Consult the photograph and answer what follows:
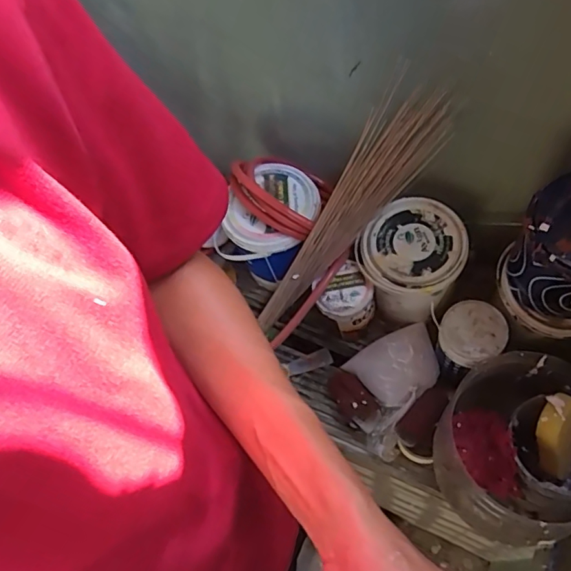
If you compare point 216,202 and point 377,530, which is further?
point 216,202

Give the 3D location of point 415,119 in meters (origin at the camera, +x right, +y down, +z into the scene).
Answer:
(0.190, -0.236, 0.700)

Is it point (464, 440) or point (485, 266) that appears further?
point (485, 266)

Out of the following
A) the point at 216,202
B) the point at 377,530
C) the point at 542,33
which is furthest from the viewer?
the point at 542,33

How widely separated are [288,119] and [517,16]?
44.8 cm

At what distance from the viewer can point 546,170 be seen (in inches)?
29.03

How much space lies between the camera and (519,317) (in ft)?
2.456

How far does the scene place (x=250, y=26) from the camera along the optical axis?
0.813 meters

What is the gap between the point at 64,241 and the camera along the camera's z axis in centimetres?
21.7

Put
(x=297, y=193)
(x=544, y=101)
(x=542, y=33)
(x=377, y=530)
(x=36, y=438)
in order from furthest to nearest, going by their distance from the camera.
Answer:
(x=297, y=193) > (x=544, y=101) > (x=542, y=33) > (x=377, y=530) > (x=36, y=438)

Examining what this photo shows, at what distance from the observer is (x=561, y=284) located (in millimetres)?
617

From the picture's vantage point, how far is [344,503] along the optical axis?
27.6 cm

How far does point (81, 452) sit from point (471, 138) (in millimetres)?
726

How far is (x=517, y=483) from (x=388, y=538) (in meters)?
0.503

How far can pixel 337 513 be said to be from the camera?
27.5 centimetres

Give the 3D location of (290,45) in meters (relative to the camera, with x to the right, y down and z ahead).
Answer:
(0.013, -0.377, 0.796)

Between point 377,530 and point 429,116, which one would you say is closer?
point 377,530

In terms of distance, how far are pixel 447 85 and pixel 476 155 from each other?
5.36 inches

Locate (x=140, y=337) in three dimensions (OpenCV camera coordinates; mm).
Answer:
(-74, 28, 273)

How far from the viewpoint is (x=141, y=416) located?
0.888 ft

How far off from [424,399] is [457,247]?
0.884 feet

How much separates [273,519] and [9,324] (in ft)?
0.980

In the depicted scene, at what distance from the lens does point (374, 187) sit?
0.757 metres
